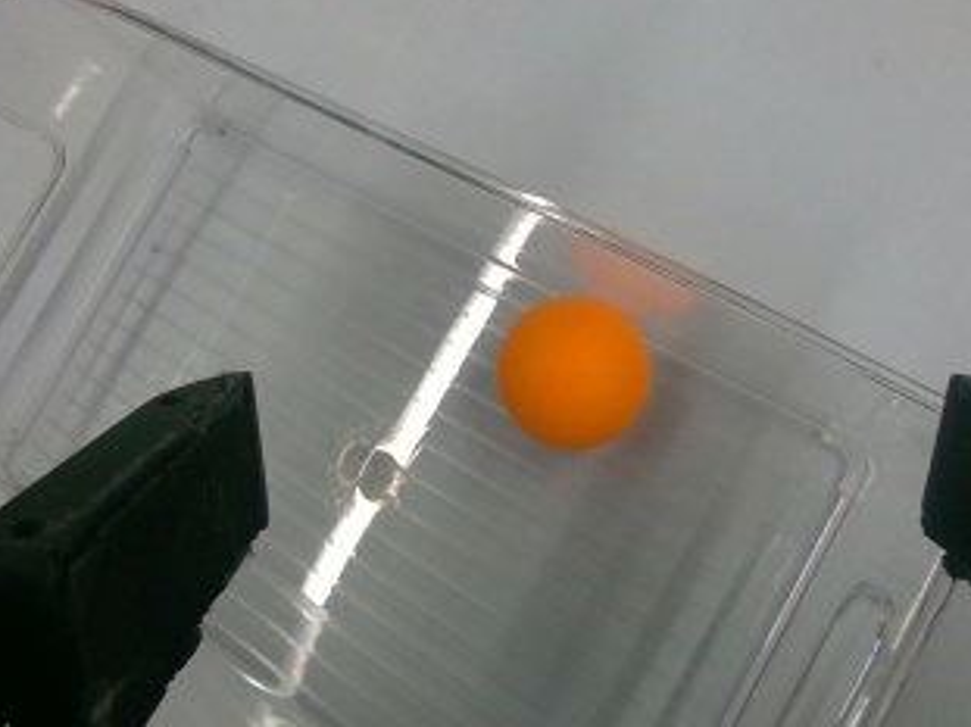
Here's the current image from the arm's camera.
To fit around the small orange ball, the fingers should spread 3.9 cm.
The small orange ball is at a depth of 16.9 cm.
